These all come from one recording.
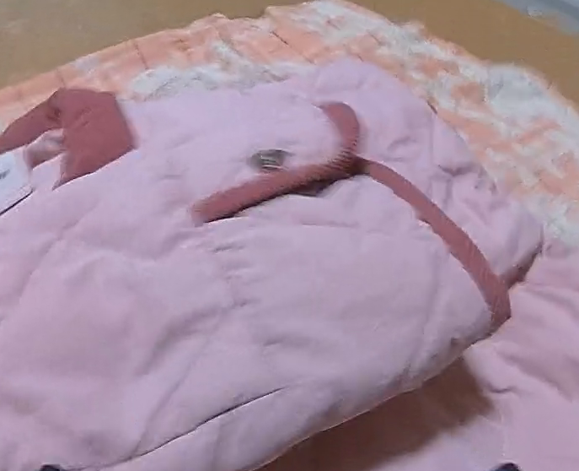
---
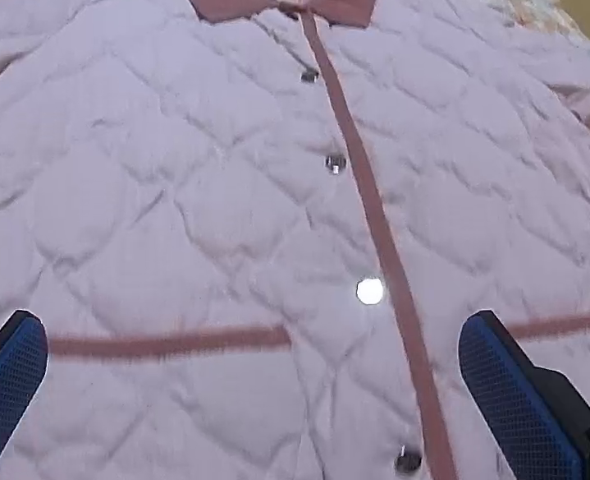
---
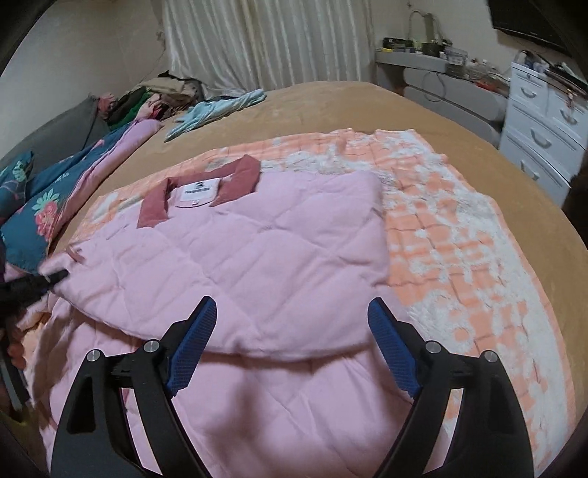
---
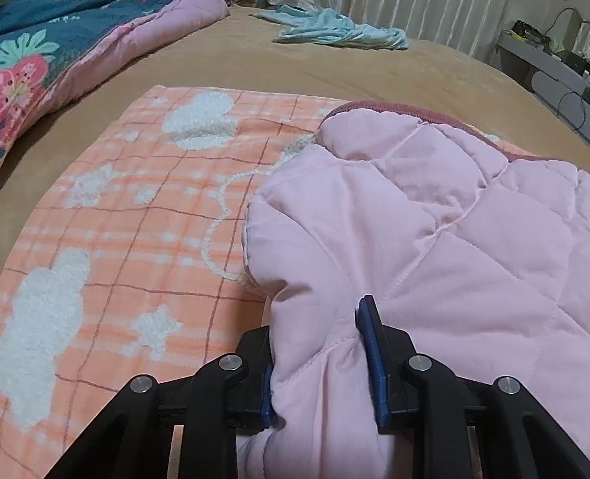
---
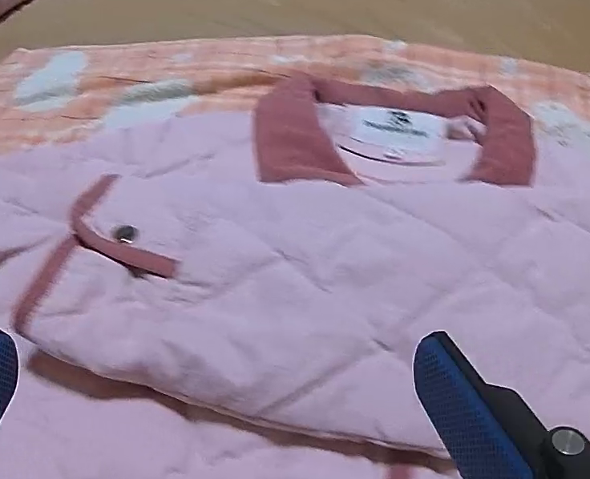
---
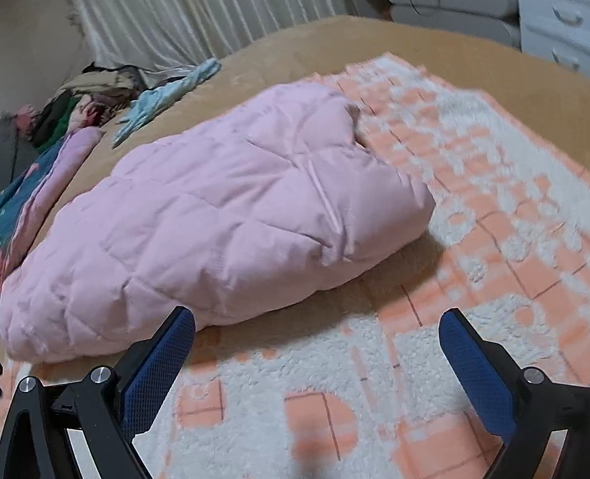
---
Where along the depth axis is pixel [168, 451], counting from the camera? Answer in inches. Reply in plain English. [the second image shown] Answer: 8.2in, roughly.
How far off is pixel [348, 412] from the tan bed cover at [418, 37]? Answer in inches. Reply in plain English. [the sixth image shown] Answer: It's about 31.1in.
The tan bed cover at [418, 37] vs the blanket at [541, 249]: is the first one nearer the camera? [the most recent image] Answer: nope
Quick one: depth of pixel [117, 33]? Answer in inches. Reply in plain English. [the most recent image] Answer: It's 70.9in away.
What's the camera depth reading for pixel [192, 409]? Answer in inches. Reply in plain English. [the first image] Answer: It's 6.1in away.
